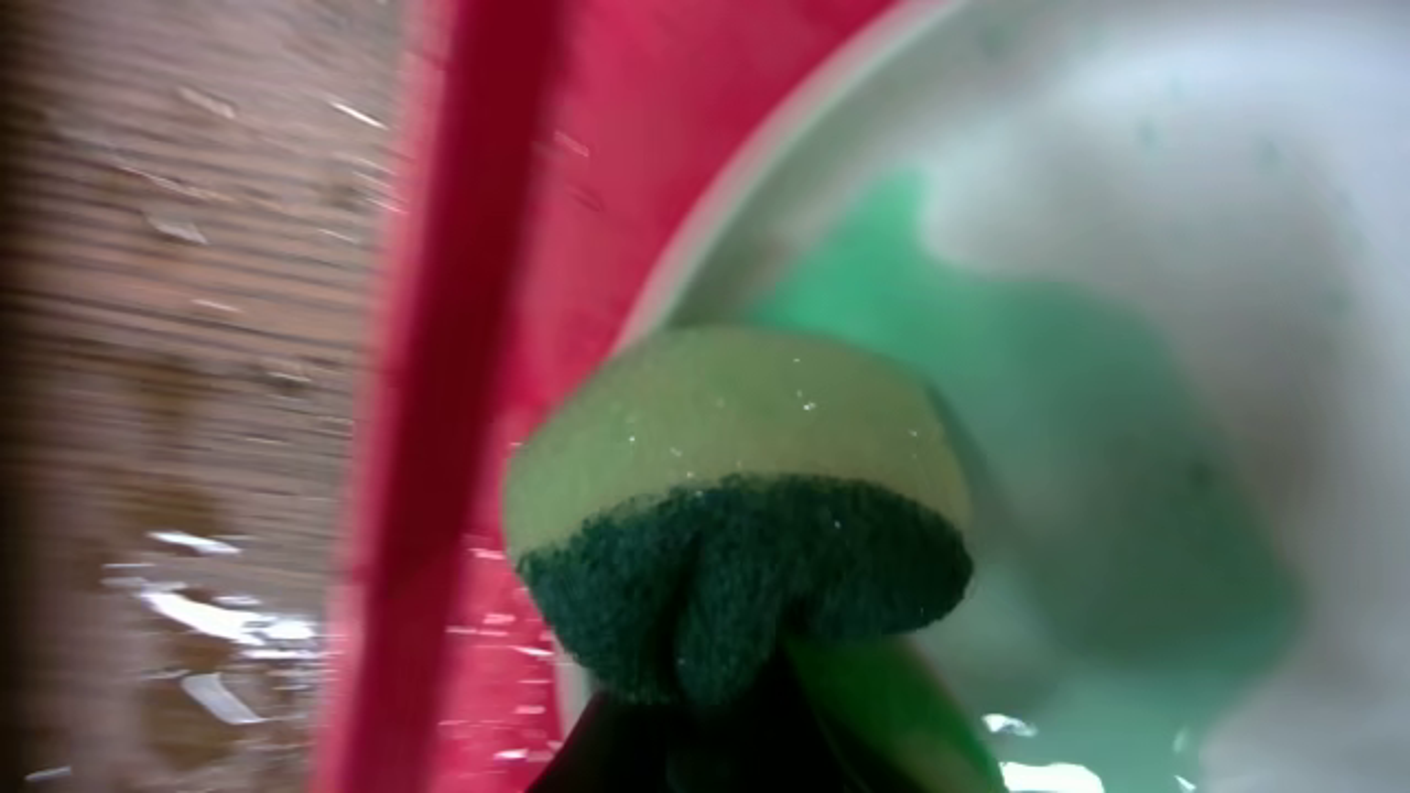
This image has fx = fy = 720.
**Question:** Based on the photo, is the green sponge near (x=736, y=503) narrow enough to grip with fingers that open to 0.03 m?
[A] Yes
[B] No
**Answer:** [B] No

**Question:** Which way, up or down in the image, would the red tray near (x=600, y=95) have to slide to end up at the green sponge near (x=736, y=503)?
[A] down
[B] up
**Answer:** [A] down

